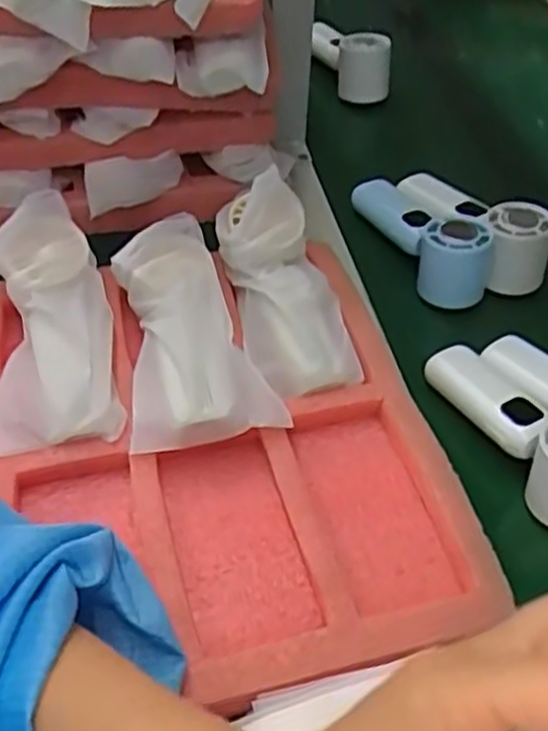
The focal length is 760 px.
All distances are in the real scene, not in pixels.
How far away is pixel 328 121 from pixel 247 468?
500mm

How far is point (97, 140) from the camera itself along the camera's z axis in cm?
60.2

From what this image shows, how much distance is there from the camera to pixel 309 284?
535 millimetres

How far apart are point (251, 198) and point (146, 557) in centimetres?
25.4

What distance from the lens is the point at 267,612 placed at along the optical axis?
411 millimetres

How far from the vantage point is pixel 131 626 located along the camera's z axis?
1.169 ft

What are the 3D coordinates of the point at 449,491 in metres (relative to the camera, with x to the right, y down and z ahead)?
(0.109, 0.078, 0.469)

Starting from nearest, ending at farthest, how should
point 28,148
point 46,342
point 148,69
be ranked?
point 46,342, point 148,69, point 28,148

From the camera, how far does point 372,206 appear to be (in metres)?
0.649

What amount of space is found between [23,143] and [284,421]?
0.313 m

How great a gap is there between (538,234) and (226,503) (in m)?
0.321

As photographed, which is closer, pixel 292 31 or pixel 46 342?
pixel 46 342

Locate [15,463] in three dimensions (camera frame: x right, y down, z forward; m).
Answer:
(-0.155, 0.059, 0.456)

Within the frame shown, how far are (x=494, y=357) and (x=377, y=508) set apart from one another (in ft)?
0.488

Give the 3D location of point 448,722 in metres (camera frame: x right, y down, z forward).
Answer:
(0.046, 0.094, 0.196)

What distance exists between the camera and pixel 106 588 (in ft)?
1.177

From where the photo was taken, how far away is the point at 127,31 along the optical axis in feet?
1.645

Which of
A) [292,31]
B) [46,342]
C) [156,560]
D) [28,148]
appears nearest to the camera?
[156,560]

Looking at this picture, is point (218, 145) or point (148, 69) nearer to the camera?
point (148, 69)

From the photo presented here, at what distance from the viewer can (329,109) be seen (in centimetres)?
82.8

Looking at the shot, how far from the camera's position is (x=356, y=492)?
479 mm

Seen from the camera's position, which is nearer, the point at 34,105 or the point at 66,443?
the point at 66,443

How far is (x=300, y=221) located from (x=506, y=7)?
71.6 cm
